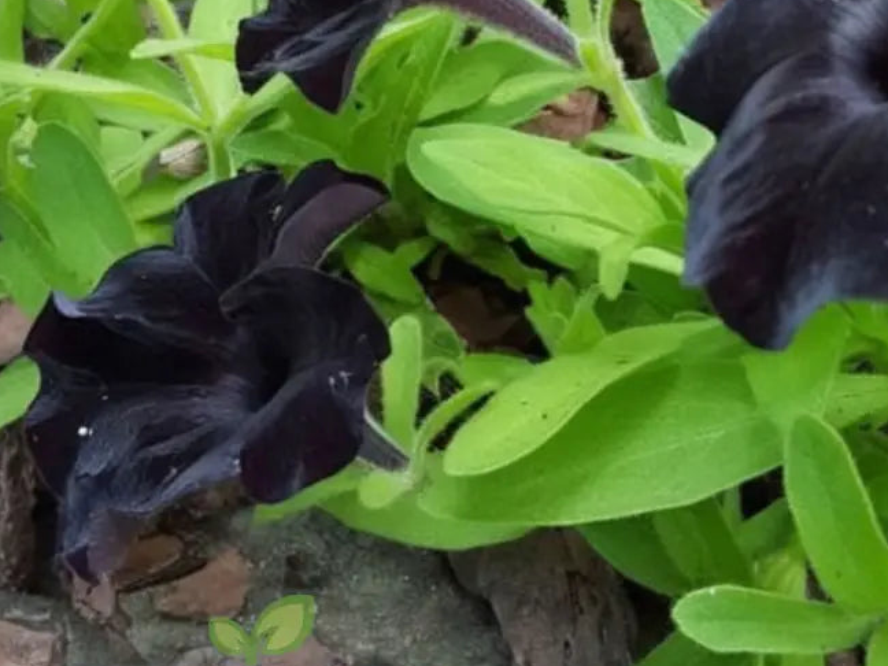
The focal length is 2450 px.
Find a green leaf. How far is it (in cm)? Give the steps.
Pixel: (629, 451)
Edges: (437, 511), (766, 415)
Size in pixels = √((766 - 437)² + (511 - 415)²) = 343 px
True size ≈ 4.9 cm
Distance from the camera = focal length × true size / size in pixels = 2450 × 4.9 / 343 = 35.0 cm
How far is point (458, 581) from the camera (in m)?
0.407
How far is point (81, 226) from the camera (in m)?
0.387
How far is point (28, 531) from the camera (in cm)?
41.6
